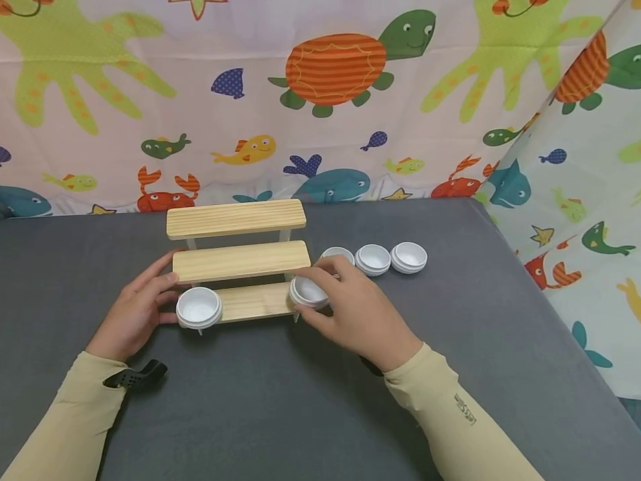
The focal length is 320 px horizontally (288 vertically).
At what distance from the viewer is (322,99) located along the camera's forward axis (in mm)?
512

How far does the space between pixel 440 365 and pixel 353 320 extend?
0.105 meters

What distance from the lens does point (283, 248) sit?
0.493 meters

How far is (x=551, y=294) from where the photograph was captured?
635mm

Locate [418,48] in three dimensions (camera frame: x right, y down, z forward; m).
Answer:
(0.133, -0.295, 0.470)

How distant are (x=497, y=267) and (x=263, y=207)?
1.550 feet

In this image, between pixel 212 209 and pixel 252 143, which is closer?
pixel 212 209

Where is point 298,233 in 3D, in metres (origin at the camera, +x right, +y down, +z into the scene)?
(-0.046, -0.016, 0.656)

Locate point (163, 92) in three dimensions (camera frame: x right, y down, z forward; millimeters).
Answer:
(-225, -238, 444)

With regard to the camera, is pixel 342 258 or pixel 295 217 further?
pixel 295 217

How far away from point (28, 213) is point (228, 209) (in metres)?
0.455

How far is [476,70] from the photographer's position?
53.0 cm

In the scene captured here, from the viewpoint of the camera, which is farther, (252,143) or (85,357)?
(252,143)

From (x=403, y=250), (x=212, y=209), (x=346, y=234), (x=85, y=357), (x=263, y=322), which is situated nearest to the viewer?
(x=85, y=357)

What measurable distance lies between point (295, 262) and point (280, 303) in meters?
0.075

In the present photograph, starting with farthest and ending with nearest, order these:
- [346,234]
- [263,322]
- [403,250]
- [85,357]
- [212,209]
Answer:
[346,234]
[403,250]
[263,322]
[212,209]
[85,357]

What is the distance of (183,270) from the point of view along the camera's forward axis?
1.453ft

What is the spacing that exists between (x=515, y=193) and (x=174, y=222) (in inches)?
28.63

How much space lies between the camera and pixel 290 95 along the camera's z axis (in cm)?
49.7

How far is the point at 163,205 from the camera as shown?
0.629 metres

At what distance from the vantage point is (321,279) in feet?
1.330

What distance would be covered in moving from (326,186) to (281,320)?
32.5 cm

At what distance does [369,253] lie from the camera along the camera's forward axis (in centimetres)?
59.0
